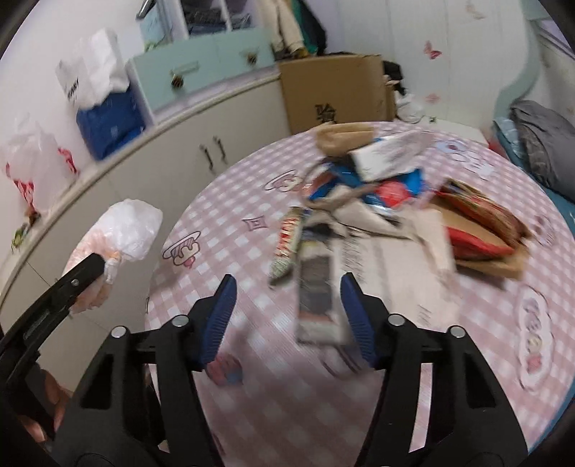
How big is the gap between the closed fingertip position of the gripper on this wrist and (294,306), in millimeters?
42

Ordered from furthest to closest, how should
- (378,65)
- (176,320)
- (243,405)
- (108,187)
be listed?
(378,65) → (108,187) → (243,405) → (176,320)

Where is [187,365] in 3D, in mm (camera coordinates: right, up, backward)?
(-33, -46, -55)

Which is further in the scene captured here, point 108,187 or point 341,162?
point 108,187

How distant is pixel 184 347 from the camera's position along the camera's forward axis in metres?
0.06

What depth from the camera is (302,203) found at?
0.816 ft

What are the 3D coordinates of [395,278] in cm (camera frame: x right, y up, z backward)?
(7.1, -3.8, -13.2)

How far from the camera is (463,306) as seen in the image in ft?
0.40

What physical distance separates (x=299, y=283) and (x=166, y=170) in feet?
2.21

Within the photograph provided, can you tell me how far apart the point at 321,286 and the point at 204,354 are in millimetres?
103

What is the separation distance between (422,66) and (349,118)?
0.82 m

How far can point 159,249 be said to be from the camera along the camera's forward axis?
2.253 ft

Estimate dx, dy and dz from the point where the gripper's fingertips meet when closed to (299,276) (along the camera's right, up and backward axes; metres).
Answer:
(0.008, -0.006, -0.037)

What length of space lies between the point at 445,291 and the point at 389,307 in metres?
0.04

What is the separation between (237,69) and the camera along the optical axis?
83.7 cm

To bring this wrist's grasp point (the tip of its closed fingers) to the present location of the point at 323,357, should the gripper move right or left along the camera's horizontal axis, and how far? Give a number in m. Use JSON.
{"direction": "right", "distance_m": 0.023}

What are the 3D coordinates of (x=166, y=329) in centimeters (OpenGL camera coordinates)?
(-4.6, -4.1, -6.7)

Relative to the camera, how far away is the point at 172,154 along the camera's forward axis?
64.9cm

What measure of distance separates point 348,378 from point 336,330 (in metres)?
0.04

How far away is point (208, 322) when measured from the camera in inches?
3.05

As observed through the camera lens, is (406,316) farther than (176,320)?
Yes

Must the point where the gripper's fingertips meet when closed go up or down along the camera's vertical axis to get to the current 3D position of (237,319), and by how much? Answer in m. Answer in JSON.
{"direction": "down", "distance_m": 0.041}

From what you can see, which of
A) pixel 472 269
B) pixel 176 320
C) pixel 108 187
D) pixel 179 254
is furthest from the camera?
pixel 108 187

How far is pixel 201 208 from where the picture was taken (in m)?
0.28

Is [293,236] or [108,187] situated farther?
[108,187]

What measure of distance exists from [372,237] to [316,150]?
22.1cm

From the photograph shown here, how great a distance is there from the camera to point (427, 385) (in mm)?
91
